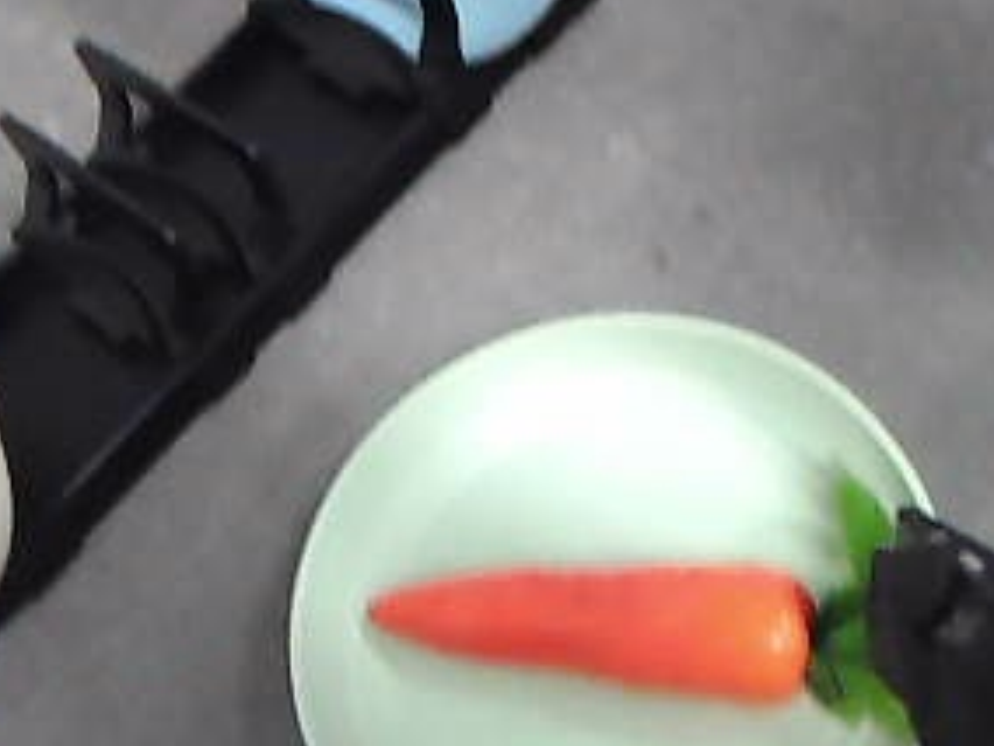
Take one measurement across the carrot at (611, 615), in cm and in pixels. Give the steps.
Physical span ≈ 12.7 cm
Opposite edges: (403, 588), (810, 641)
Span in pixels = sqrt((810 - 403)^2 + (641 - 588)^2) = 410 px
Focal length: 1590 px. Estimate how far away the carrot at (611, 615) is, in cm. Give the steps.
Distance from the camera = focal length * physical span / span in pixels = 1590 * 12.7 / 410 = 49.3 cm
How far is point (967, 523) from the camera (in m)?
0.487
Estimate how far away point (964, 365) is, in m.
0.513
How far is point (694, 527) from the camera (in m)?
0.504
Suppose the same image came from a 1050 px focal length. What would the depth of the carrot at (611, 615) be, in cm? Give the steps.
Distance from the camera = focal length * physical span / span in pixels = 1050 * 12.7 / 410 = 32.5 cm
